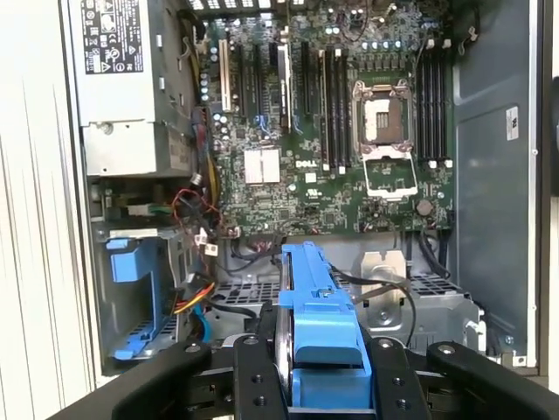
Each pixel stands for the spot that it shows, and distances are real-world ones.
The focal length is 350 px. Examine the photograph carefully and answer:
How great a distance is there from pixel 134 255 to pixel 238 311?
4.80 inches

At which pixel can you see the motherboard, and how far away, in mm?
(349,157), 441 mm

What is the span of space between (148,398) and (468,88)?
46.3 centimetres

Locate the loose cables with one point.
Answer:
[188, 210]

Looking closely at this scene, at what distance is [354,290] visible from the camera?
388 mm

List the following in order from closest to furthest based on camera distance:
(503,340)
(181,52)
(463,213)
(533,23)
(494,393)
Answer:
(494,393)
(533,23)
(503,340)
(181,52)
(463,213)

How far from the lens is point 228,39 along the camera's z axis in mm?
435

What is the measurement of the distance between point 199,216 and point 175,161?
6.4 cm

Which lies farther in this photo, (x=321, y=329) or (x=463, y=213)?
(x=463, y=213)

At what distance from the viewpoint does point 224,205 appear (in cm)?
45.3

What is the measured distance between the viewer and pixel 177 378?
96 mm

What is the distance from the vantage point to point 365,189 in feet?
1.48

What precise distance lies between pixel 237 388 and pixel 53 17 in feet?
1.13

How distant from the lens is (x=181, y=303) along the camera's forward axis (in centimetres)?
28.7

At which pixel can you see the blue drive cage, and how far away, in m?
(135, 262), 0.318 m

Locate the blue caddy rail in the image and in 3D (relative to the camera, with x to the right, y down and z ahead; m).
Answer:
(319, 307), at (0.013, 0.029, 0.108)

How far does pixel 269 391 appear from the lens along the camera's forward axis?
80 millimetres

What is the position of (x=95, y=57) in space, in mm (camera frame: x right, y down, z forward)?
(-157, -135, 294)

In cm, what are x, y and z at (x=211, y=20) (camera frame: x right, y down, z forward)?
(-8.5, -24.5, 43.3)

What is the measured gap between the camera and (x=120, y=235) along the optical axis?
0.32 metres

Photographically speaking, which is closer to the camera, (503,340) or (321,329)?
(321,329)
